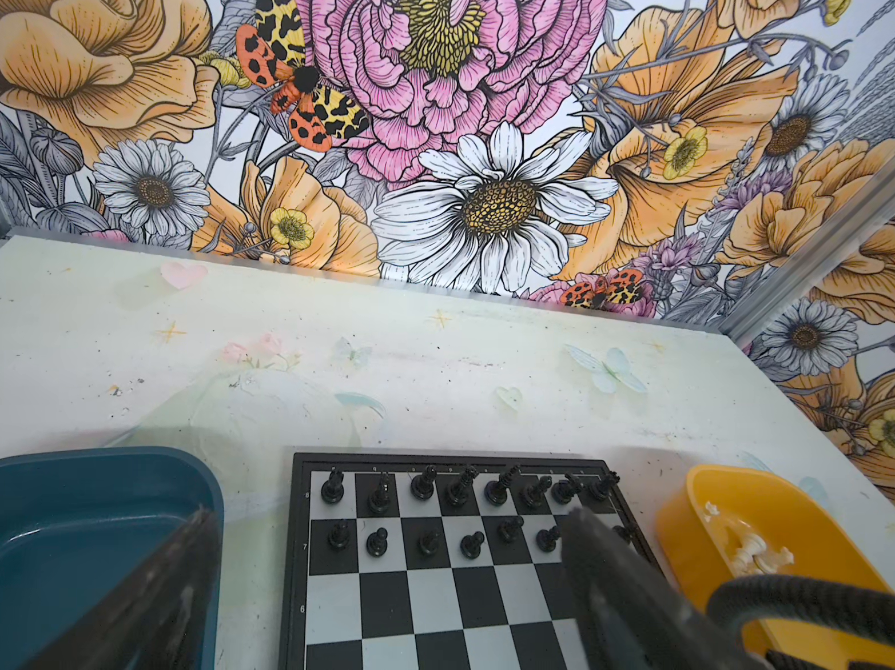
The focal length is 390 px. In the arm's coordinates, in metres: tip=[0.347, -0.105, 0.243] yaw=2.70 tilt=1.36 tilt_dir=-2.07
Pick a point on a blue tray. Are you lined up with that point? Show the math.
Blue tray: pixel (35, 519)
Going straight down, the gripper lands: below the picture
Gap right in the picture ≈ -0.188 m
Gap up in the picture ≈ 0.082 m
Picture right, in the arm's axes = (cos(yaw), sin(yaw)) = (cos(2.70), sin(2.70)) = (-0.904, 0.427)
Picture up, in the arm's axes = (-sin(yaw), cos(yaw)) = (-0.427, -0.904)
Move = gap right · picture right + gap up · picture up = -0.188 · (-0.904, 0.427) + 0.082 · (-0.427, -0.904) = (0.135, -0.154) m
Target = tip + move = (0.347, -0.105) + (0.135, -0.154) = (0.482, -0.259) m
Distance to move = √(0.135² + (-0.154)²) = 0.205 m
Lined up (within 0.02 m)? 0.205 ≥ 0.02, so no
